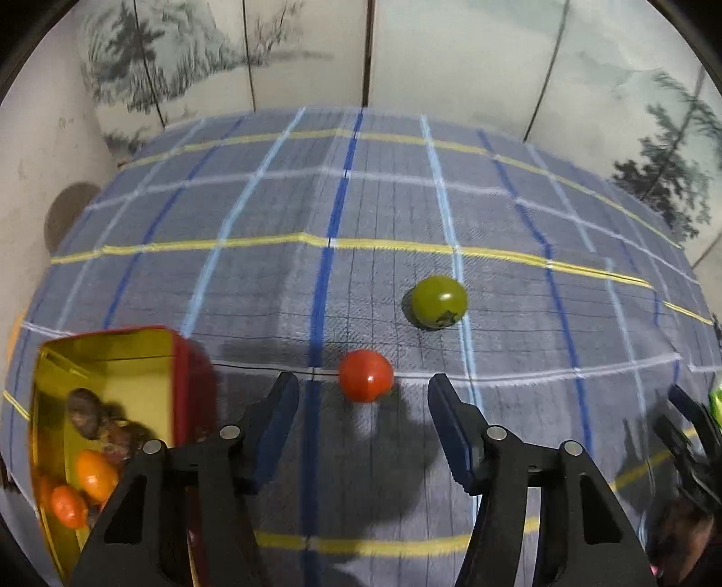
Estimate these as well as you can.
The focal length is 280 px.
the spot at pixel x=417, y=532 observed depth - 11.9 cm
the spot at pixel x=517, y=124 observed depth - 59.1 cm
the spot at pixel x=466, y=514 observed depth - 12.4 cm
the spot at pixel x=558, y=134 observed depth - 55.9 cm
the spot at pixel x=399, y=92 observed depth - 58.6 cm
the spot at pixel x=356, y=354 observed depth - 15.3 cm
